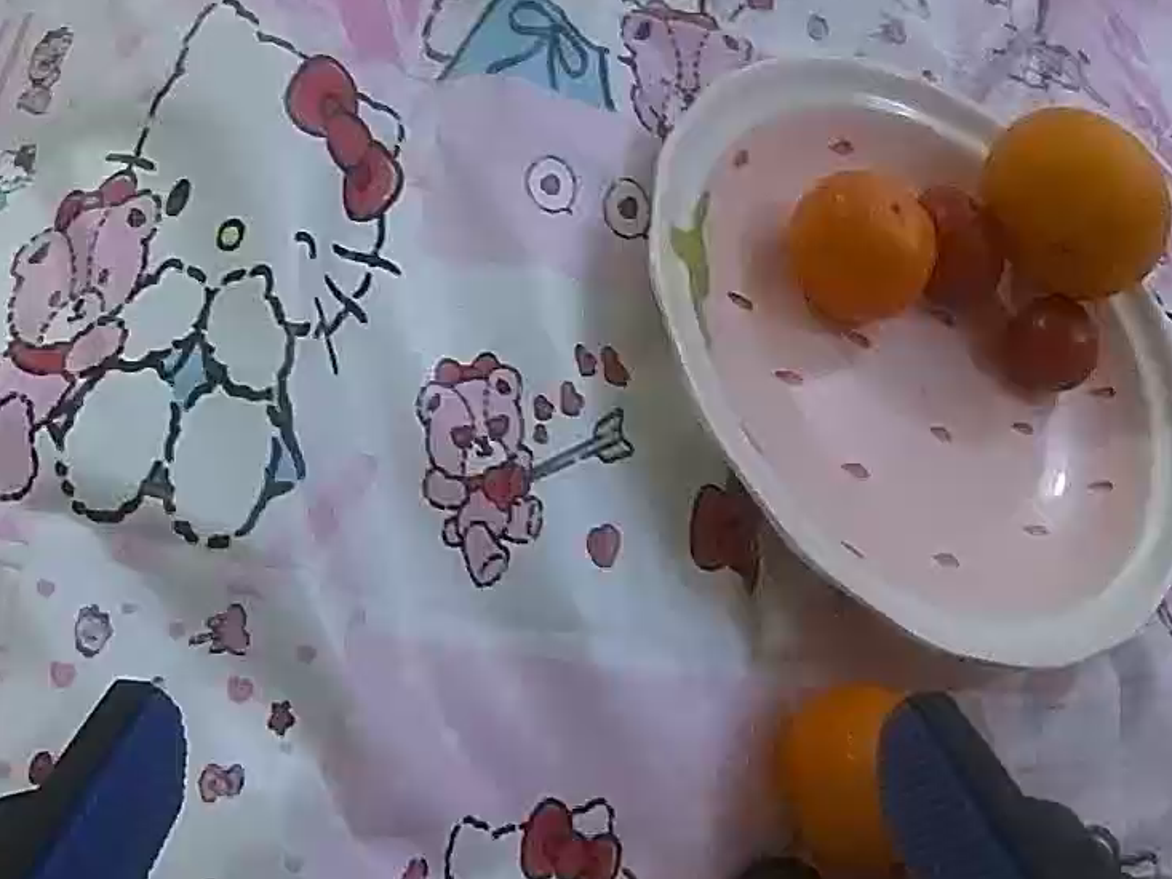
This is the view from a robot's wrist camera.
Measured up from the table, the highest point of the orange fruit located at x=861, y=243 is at 28 millimetres.
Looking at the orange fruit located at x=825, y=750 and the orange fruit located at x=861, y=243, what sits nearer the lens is the orange fruit located at x=825, y=750.
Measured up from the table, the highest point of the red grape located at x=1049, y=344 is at 20 millimetres.
